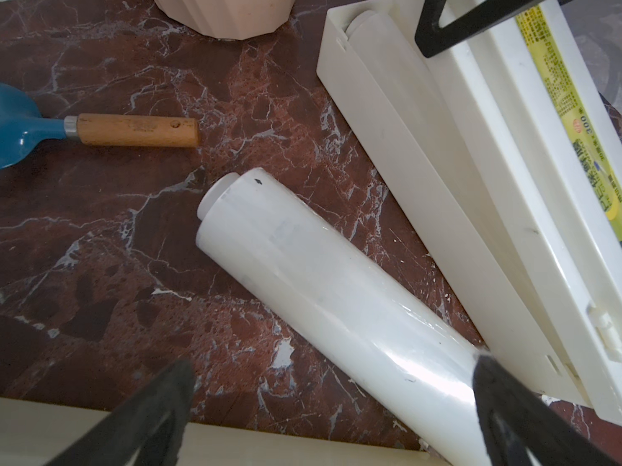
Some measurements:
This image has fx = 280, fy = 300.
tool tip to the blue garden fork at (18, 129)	0.262 meters
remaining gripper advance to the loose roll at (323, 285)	0.074 meters
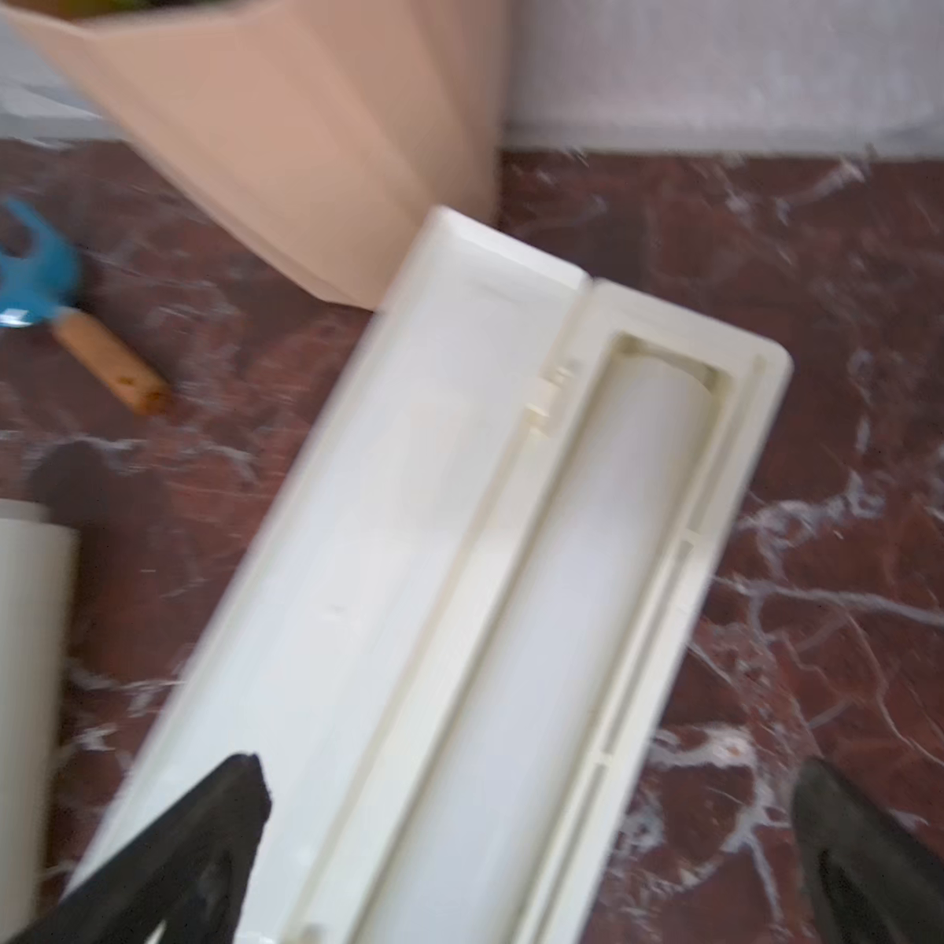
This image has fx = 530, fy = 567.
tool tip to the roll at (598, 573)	0.126 meters
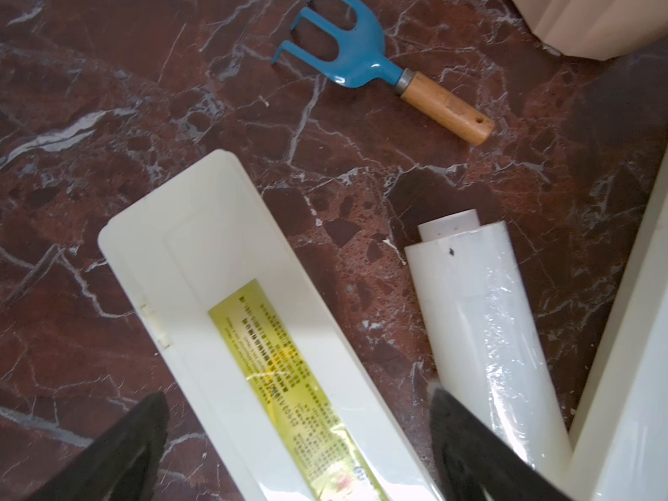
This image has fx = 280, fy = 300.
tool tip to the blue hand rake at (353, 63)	0.245 meters
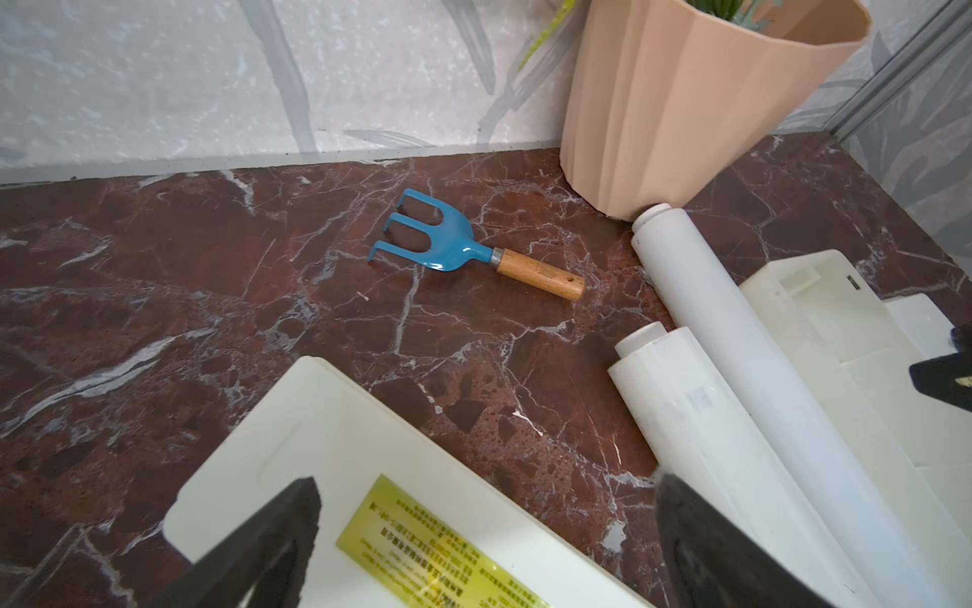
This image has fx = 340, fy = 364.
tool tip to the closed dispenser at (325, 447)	0.097 meters
